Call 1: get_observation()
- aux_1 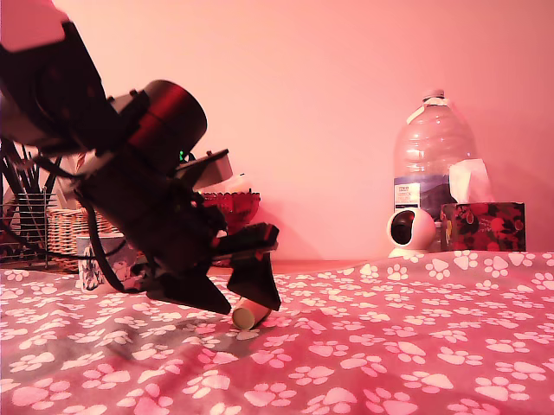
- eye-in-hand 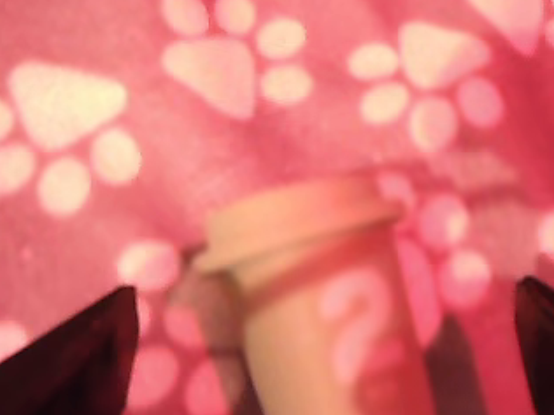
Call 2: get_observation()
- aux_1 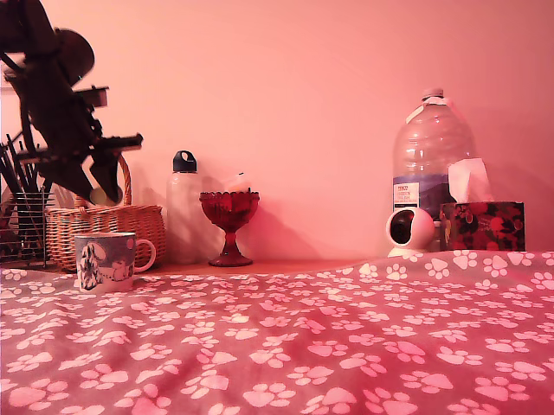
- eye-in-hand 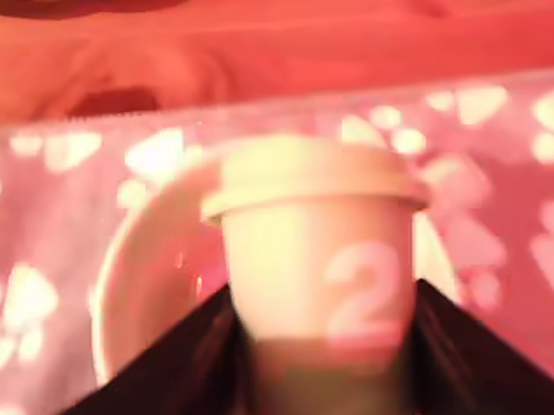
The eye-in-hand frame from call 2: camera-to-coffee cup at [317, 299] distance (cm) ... 11.0
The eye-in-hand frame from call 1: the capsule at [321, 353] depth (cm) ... 11.9
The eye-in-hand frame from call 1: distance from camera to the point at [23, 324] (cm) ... 14.0
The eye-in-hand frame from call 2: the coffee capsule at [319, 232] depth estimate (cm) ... 10.9
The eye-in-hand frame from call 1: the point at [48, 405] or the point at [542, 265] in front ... point at [48, 405]
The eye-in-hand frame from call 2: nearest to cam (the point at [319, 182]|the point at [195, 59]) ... point at [319, 182]
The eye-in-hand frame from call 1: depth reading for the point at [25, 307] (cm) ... 14.1
